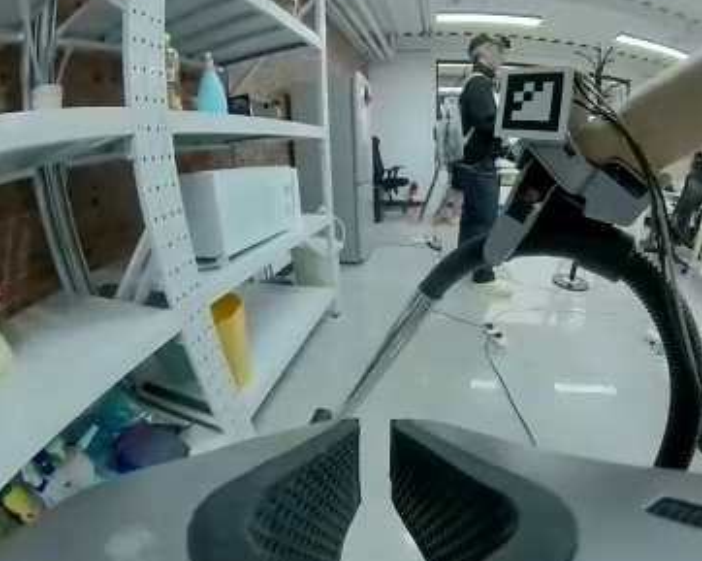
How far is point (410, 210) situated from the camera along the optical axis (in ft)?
15.873

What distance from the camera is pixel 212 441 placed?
75.7 centimetres

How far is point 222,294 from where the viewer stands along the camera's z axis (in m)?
0.772

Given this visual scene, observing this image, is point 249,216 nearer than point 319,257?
Yes

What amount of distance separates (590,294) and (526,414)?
1.431 meters

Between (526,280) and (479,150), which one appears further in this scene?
(526,280)

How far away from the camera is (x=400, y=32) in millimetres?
3855

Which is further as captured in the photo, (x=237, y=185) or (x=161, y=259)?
(x=237, y=185)

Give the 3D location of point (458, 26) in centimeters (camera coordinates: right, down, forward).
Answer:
(161.3, -401.7, 353.9)

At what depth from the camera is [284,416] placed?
1061 mm

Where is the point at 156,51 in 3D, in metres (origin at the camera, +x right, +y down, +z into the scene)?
(-0.408, -0.464, 0.453)

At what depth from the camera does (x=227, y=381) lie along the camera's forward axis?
791mm

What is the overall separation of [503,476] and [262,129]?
1.009 m

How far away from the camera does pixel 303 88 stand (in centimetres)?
203.7

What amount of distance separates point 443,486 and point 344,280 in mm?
2157

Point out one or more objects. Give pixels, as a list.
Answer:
- hose (671, 348)

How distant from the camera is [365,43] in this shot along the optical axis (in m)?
3.634

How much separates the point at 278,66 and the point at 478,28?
3.780 metres
